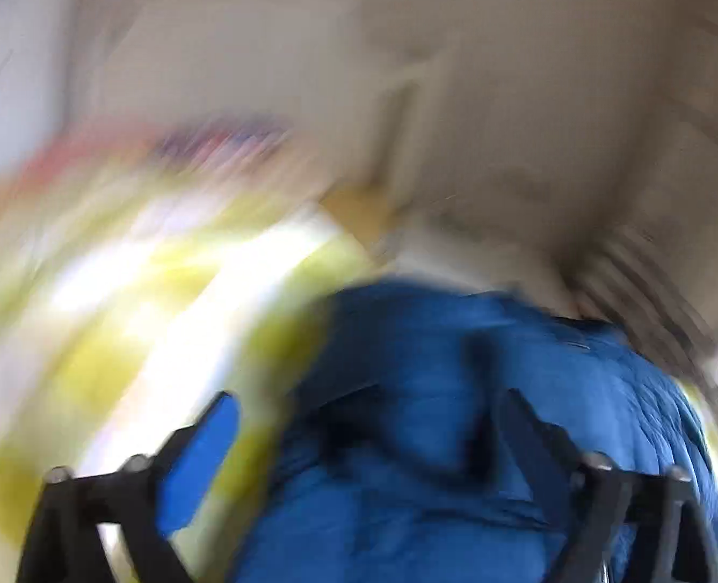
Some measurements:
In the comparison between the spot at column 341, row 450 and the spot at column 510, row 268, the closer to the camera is the spot at column 341, row 450.
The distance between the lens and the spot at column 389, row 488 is 16.9 centimeters.
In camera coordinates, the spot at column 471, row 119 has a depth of 87.4 centimeters.
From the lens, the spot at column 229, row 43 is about 81.3 centimeters away.
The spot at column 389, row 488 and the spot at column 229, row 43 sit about 122.8 centimeters from each other.
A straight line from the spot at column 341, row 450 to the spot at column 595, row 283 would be 91.8 centimeters long.
